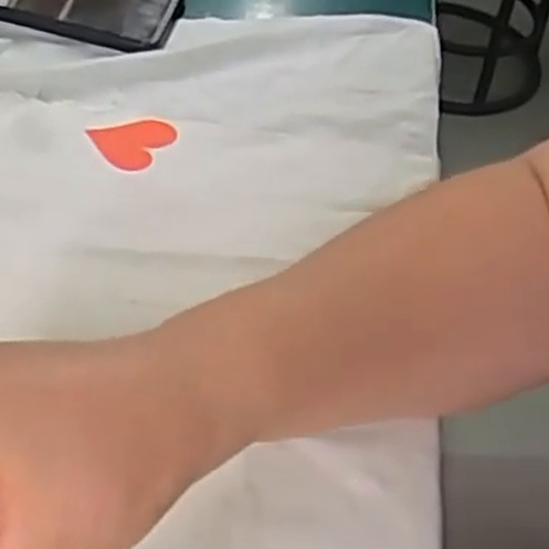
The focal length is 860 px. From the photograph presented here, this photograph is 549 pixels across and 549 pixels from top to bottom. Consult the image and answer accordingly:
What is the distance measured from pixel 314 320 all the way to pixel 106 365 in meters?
0.077

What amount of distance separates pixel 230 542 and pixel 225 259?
0.132 m

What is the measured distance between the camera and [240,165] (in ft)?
1.477

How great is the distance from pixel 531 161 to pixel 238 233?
13.6 centimetres

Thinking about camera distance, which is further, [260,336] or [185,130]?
[185,130]

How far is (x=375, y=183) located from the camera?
1.481 feet

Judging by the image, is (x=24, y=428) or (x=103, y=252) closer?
(x=24, y=428)

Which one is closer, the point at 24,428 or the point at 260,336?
the point at 24,428

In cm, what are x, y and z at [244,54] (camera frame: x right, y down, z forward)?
(-1.8, -13.2, 50.7)

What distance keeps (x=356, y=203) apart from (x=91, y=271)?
13.7 centimetres

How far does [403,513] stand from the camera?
1.112 feet

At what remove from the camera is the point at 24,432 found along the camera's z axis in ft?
0.744

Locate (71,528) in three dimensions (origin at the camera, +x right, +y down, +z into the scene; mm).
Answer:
(-54, 66, 234)

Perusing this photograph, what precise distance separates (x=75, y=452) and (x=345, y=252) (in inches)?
5.65

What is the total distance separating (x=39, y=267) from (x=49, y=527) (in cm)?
18.1

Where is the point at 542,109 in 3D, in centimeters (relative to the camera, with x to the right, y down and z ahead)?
(67.9, -42.5, 224.2)

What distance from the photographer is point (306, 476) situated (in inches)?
13.55

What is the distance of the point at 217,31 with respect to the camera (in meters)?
0.519

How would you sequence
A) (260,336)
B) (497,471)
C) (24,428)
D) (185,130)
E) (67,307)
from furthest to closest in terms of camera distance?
1. (497,471)
2. (185,130)
3. (67,307)
4. (260,336)
5. (24,428)

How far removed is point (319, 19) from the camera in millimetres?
541

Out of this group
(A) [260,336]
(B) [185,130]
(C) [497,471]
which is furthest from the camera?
(C) [497,471]

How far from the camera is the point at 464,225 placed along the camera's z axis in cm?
35.0

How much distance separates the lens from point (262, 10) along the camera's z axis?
543mm
